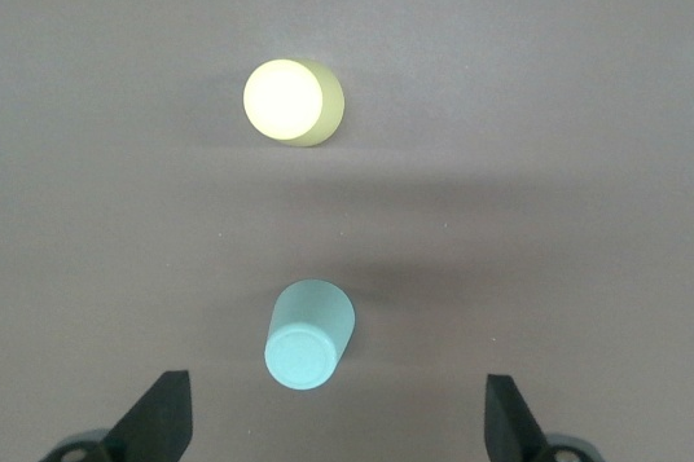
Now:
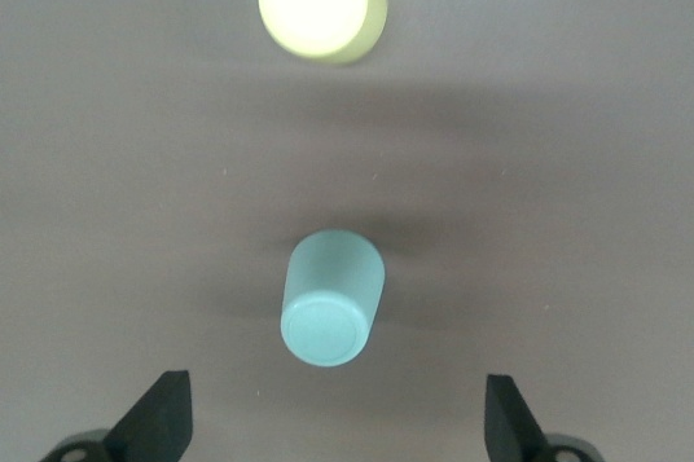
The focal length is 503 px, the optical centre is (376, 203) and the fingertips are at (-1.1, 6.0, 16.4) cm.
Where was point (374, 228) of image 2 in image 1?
[346, 277]
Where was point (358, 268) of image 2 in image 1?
[330, 307]
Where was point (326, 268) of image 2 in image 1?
[303, 306]
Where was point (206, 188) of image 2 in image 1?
[204, 248]
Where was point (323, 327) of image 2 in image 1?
[299, 354]
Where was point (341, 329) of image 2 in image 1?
[314, 356]
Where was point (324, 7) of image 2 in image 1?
[290, 105]
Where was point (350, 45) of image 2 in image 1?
[312, 131]
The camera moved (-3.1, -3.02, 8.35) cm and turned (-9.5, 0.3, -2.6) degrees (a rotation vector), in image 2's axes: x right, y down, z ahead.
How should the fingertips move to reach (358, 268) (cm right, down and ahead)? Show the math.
Match in image 1: (330, 307)
Lens distortion: small
With the camera's turn undone = (330, 307) rotated by (9.5, -0.3, 2.6) degrees = (326, 220)
Shift in y = 220 - 268 = -48 px
Pixels from centre = 220 - 203 = 17 px
Depth = (focal length · move down - pixels from centre · move ahead) / shift = (503 · (-3.02) - 17 · 8.35) / (-48) = (-1519.06 - 141.95) / (-48) = -1661.01 / (-48) = 34.6 cm
Right of the camera = (x - centre x) · depth / focal length = (358 - 376) · 34.6 / 503 = -1.2 cm
Down from the camera = (y - centre y) · depth / focal length = (268 - 203) · 34.6 / 503 = 4.5 cm
Offset = (right, down, depth) - fingertips = (-1.2, 4.5, 34.6) - (-1.1, 6.0, 16.4) = (-0.1, -1.5, 18.2) cm
Between the fingers? no
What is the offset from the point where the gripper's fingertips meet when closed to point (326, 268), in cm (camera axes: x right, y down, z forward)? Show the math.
Match in image 1: (303, 306)
Lens distortion: small
With the camera's turn undone = (303, 306) rotated by (9.5, -0.3, 2.6) degrees = (299, 218)
Shift in y = 218 - 268 = -50 px
Pixels from centre = 218 - 203 = 15 px
Depth = (focal length · move down - pixels from centre · move ahead) / shift = (503 · (-3.02) - 15 · 8.35) / (-50) = (-1519.06 - 125.25) / (-50) = -1644.31 / (-50) = 32.9 cm
Right of the camera = (x - centre x) · depth / focal length = (326 - 376) · 32.9 / 503 = -3.3 cm
Down from the camera = (y - centre y) · depth / focal length = (268 - 203) · 32.9 / 503 = 4.3 cm
Offset = (right, down, depth) - fingertips = (-3.3, 4.3, 32.9) - (-1.1, 6.0, 16.4) = (-2.2, -1.7, 16.5) cm
Between the fingers? no
